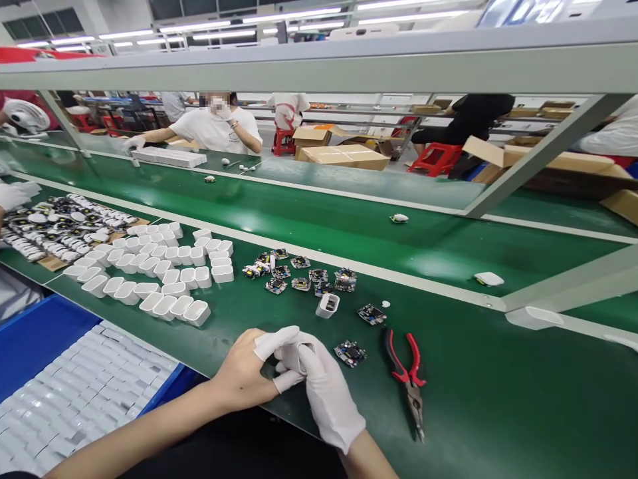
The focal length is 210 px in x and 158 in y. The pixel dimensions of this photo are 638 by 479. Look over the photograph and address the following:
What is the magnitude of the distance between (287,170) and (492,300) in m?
0.90

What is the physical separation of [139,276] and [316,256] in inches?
16.75

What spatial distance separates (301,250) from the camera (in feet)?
1.81

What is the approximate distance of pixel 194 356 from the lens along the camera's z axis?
0.983ft

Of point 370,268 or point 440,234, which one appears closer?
point 370,268

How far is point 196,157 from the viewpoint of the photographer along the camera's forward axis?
36.90 inches

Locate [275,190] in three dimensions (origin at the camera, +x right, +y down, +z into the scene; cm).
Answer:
(-18.8, -28.3, 90.5)

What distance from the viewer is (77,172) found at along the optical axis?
1.37 metres

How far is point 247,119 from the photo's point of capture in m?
1.05

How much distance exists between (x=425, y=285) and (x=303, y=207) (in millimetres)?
484

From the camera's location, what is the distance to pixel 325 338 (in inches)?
14.83

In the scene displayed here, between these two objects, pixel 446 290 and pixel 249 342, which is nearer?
pixel 249 342

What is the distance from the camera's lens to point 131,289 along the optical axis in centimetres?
31.2

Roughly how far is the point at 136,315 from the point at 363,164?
158.1cm

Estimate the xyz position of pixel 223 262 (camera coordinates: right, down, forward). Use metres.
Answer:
(-0.201, 0.064, 0.416)

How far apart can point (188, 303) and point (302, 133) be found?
293.1 cm

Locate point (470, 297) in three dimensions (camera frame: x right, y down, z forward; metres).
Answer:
(0.295, 0.158, 0.548)

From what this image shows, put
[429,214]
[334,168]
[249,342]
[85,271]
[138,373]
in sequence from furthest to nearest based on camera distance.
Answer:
1. [334,168]
2. [429,214]
3. [138,373]
4. [85,271]
5. [249,342]

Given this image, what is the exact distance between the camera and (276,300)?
16.47 inches

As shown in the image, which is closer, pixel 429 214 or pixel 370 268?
pixel 370 268

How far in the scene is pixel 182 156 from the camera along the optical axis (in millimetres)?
929

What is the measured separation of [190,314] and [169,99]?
154.07 inches

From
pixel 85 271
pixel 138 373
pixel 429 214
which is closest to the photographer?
pixel 85 271
